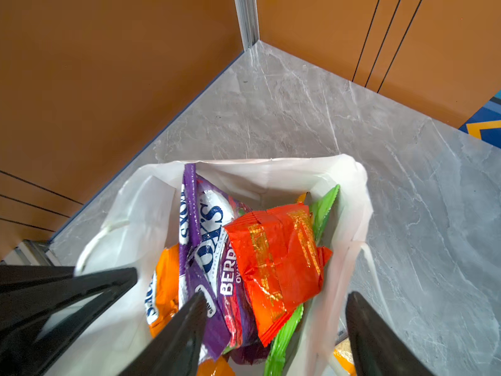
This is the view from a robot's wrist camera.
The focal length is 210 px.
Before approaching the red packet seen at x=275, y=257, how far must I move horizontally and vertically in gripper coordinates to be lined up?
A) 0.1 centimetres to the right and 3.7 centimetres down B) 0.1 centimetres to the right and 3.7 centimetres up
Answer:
A)
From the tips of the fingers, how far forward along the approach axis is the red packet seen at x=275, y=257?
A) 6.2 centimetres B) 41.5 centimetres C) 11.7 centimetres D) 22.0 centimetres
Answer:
A)
